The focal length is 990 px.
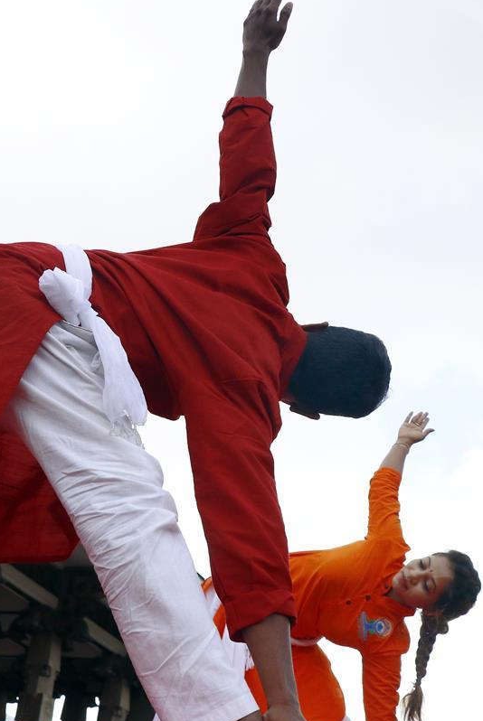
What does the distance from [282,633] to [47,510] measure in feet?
2.27

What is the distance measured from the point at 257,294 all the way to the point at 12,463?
61 cm

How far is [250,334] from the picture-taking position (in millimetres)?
1951

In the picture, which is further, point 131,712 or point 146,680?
point 131,712

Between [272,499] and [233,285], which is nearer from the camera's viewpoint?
[272,499]

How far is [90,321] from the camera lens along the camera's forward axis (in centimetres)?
183

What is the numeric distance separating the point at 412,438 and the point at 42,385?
204cm

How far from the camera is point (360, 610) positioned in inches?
125

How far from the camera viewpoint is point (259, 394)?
1.84 metres

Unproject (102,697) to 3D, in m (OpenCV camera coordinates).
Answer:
(-1.17, 2.86, 8.32)

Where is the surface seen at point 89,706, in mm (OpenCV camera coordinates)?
(-1446, 3290, 9339)

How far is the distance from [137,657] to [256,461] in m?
0.40

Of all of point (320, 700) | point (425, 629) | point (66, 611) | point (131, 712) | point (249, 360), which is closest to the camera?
point (249, 360)

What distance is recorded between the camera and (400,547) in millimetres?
3348

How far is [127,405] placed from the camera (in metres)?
1.69

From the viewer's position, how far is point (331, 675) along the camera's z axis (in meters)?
3.11

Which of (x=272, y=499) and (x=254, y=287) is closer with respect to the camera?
(x=272, y=499)

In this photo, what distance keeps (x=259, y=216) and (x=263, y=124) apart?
203mm

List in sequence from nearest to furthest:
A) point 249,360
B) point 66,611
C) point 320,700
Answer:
point 249,360, point 320,700, point 66,611

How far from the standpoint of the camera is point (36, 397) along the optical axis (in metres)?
1.70

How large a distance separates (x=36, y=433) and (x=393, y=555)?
6.24ft

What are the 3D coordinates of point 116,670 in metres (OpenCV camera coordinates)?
(-1.04, 2.59, 8.20)

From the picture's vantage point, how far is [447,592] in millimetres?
3392
